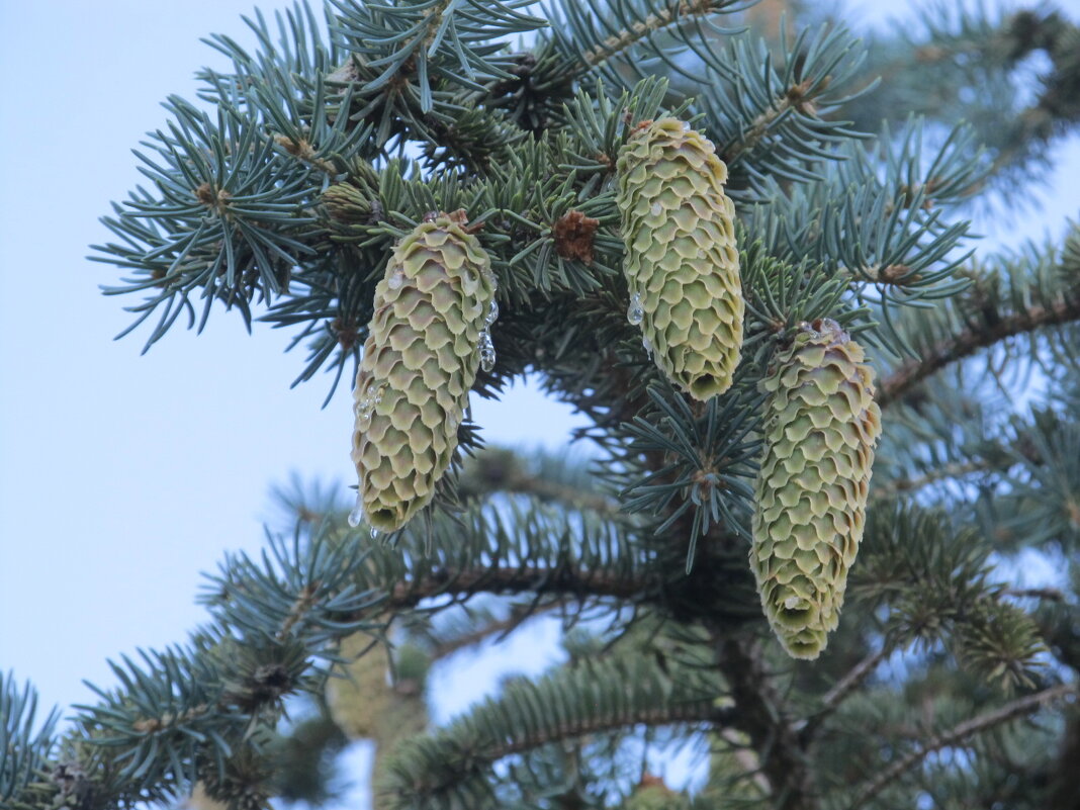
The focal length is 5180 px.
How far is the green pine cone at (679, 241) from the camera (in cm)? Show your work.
Endpoints: (667, 116), (697, 400)
Physical size ≈ 6.6 cm
Size in the image = √((697 − 667)² + (400 − 116)²) = 286 px
Depth = focal length × physical size / size in the image = 5180 × 6.6 / 286 = 119.5 cm
